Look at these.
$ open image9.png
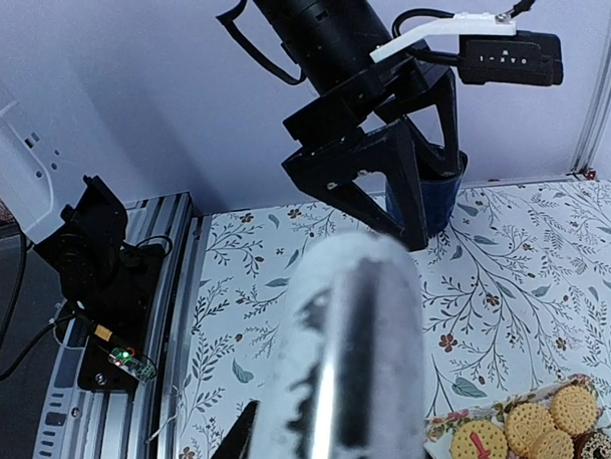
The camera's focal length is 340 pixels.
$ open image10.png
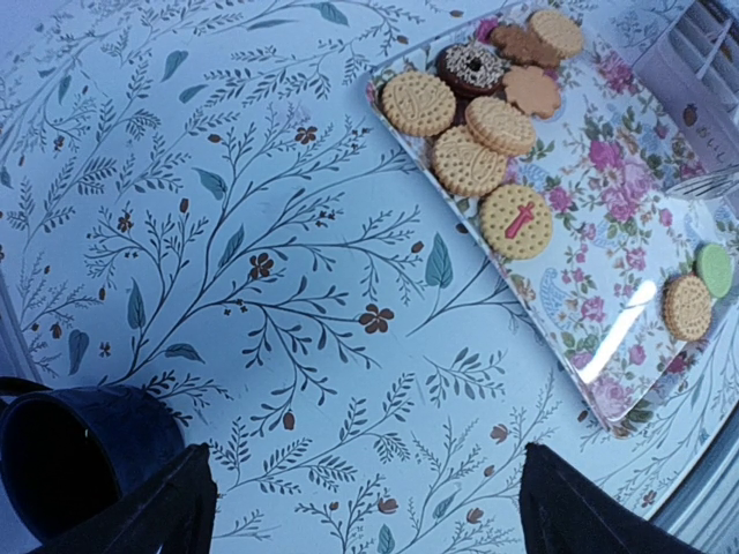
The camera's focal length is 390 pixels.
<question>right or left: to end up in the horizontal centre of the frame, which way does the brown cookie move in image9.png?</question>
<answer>left</answer>
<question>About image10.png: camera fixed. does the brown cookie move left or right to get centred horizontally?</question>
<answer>left</answer>
